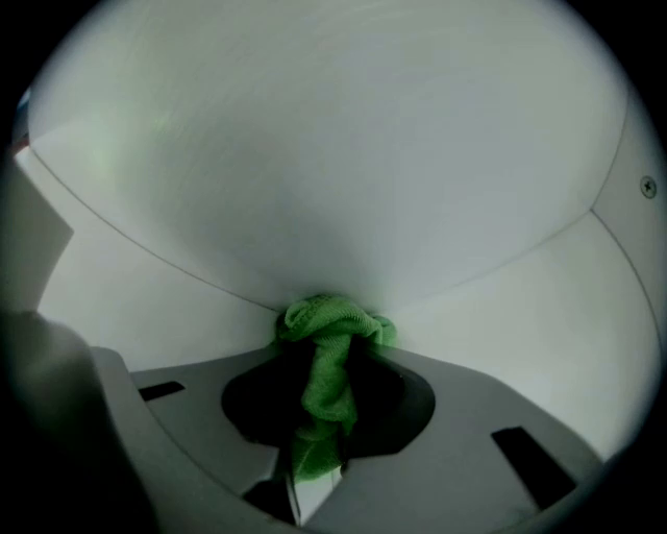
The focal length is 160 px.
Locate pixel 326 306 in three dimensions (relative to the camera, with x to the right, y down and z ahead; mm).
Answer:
(-5, 26, 95)

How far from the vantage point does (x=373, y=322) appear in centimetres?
9.9

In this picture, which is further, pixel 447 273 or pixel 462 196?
pixel 447 273

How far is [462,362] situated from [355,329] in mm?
75

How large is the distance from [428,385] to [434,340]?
56 mm

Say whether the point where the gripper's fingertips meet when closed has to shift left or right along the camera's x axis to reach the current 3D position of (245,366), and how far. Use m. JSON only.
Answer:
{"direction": "left", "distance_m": 0.031}

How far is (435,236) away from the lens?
2.45 inches

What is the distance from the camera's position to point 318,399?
0.254ft

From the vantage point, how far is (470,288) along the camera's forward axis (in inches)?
3.54

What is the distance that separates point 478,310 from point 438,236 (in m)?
0.070

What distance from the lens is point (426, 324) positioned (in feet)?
0.319

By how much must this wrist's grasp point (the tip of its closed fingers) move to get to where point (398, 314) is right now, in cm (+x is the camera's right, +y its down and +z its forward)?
(5.5, -1.5, 0.3)

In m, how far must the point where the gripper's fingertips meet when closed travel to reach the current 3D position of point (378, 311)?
0.045

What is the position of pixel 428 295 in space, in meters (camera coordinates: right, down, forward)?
(0.067, 0.023, 0.101)

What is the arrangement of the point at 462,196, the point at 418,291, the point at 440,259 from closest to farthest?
the point at 462,196 < the point at 440,259 < the point at 418,291

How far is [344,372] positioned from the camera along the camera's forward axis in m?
0.087

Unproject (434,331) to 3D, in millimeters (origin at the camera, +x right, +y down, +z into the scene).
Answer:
(69, 46, 93)

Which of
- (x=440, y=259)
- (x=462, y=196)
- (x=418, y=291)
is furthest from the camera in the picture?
(x=418, y=291)

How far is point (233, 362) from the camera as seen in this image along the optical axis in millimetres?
56

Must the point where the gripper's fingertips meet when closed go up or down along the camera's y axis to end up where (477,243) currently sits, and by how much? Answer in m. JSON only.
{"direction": "up", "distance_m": 0.064}

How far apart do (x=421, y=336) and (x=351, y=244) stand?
0.085 m

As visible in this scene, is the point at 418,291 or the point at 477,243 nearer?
the point at 477,243

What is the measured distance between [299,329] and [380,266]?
5.9 cm

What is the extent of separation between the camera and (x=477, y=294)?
0.086 meters

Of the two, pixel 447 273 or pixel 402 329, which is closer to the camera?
pixel 447 273

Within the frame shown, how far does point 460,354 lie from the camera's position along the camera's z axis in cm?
7.8

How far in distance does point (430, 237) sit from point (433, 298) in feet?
0.199
